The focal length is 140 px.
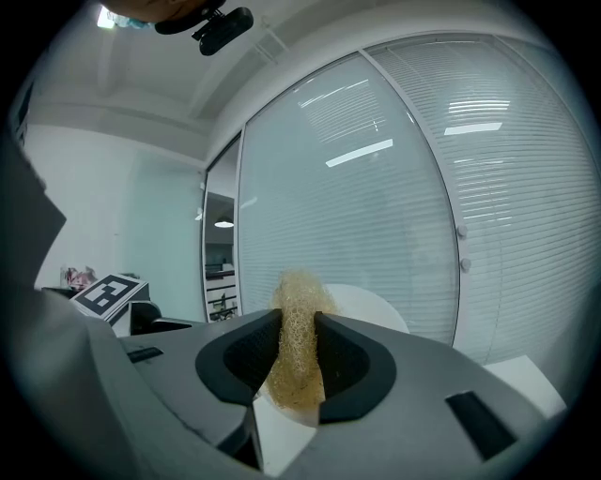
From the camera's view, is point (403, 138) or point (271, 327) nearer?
point (271, 327)

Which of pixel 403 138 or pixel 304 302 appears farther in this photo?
pixel 403 138

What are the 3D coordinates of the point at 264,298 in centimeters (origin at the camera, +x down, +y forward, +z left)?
(32.6, 72.3, 20.0)

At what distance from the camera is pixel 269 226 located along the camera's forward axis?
0.733 meters

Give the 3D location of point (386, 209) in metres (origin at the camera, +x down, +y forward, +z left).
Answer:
(-0.095, 0.413, -0.276)

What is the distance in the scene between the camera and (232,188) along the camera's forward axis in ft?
6.370

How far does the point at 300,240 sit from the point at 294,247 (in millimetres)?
45

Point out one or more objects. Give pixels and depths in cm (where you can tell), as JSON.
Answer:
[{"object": "scrubber", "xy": [299, 328], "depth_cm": 9.7}, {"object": "plate", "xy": [376, 305]}]

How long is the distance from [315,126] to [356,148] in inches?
11.03

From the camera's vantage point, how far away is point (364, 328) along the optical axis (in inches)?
2.82

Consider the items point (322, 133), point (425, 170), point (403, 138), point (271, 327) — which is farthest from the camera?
point (322, 133)

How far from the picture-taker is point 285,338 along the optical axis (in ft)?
0.313

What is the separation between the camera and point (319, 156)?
0.573 m

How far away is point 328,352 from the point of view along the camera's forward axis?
80mm

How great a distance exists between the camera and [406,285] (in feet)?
1.187

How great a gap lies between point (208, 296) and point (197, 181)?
1567 mm

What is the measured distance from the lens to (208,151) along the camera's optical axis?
1631 mm

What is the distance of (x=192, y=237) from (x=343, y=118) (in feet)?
5.856
